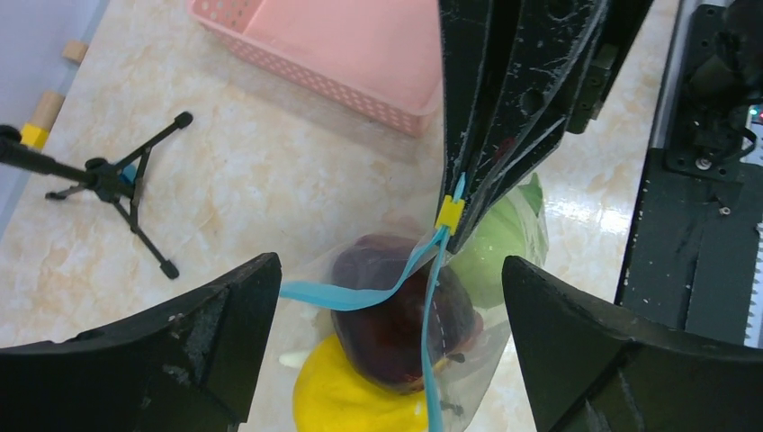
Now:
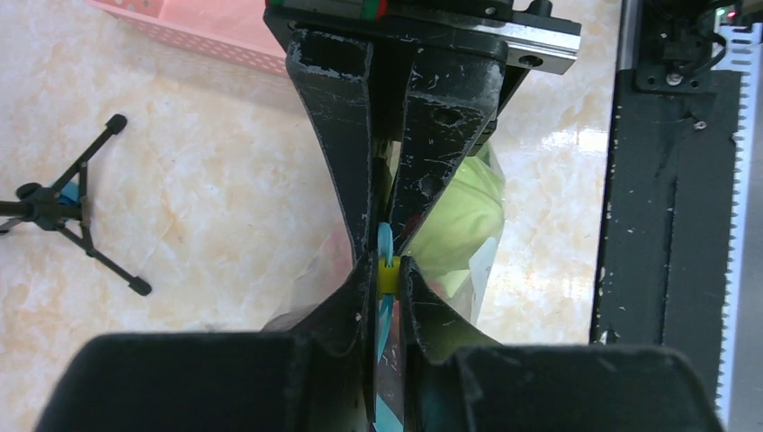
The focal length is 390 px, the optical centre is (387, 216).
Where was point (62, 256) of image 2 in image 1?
[106, 229]
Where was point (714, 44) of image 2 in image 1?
[745, 138]
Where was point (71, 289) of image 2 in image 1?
[105, 261]
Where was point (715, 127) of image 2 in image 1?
[740, 215]
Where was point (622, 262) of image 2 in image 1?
hidden
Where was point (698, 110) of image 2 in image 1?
[724, 196]
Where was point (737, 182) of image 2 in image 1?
[757, 271]
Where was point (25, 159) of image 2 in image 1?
[96, 137]
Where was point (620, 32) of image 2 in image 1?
[655, 114]
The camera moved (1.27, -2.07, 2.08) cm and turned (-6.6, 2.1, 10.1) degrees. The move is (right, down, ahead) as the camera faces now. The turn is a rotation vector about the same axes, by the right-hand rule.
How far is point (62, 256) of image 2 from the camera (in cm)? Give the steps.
Match in image 1: (106, 229)
Lens distortion: small
Without the rotation = (106, 229) rotated by (6.6, -2.1, -10.1) degrees = (88, 236)
Shift in x = 88 - 62 = 26 px
Pixels from centre = 88 - 387 = -299 px
Depth = (focal length * move right - pixels from centre * move ahead) / shift = (390 * 1.27 - (-299) * 2.08) / 26 = (495.3 - (-621.92)) / 26 = 1117.22 / 26 = 43.0 cm
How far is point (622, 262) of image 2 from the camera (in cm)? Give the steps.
Match in image 1: hidden, so can't triangulate
Depth by eye ≈ 38.5 cm
